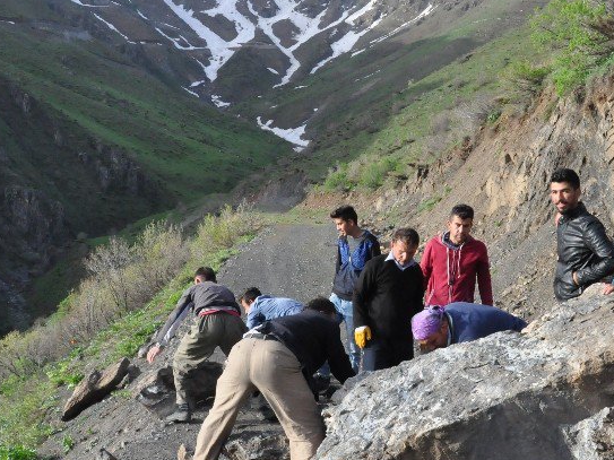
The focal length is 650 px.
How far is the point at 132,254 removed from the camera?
94.9 feet

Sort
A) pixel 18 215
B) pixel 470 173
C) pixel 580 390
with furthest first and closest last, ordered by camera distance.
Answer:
pixel 18 215, pixel 470 173, pixel 580 390

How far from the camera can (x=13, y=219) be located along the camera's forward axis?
49150 mm

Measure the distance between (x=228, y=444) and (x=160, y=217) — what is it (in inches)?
1901

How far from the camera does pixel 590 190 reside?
1146 cm

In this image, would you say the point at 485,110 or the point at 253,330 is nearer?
the point at 253,330

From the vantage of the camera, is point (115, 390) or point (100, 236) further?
point (100, 236)

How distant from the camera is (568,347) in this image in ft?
12.2

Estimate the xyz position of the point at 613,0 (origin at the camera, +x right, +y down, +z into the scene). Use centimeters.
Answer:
(572, -429, 1166)

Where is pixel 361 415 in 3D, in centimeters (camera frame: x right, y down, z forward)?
(36, 120, 420)

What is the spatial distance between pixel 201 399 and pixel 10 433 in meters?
5.00

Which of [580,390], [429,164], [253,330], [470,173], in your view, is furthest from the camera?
[429,164]

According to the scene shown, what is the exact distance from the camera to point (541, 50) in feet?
45.3

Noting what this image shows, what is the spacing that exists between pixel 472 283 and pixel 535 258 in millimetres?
6826

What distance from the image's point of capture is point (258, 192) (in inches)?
1811

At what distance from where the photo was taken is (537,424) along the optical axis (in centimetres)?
365

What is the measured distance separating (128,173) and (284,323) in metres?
60.7

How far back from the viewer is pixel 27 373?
1728cm

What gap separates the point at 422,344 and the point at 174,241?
2159 cm

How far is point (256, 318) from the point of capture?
252 inches

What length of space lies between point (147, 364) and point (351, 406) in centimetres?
704

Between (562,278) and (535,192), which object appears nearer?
(562,278)

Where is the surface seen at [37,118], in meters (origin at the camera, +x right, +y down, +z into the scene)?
(-23.86, -10.03, 61.15)
